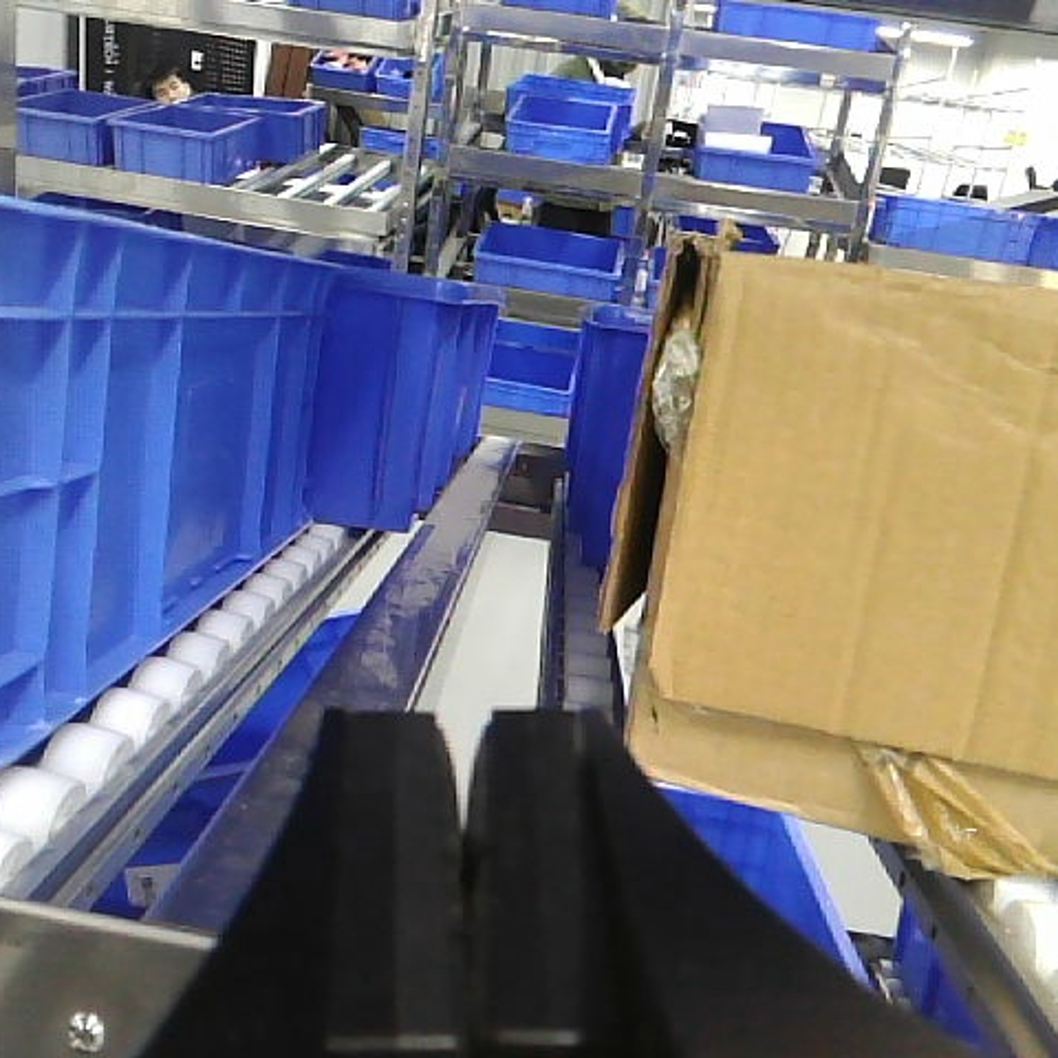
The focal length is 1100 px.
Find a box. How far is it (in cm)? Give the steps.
Position in the image: (904, 571)
Edges: (895, 839), (938, 279)
Apparent size = √((938 − 895)² + (839 − 279)²) = 562 px
Actual size ≈ 19.0 cm
Distance = focal length × actual size ÷ apparent size = 1100 × 19.0 ÷ 562 = 37.2 cm
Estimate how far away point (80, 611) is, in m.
0.362
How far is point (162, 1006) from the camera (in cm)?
24.0
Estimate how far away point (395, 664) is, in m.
0.420
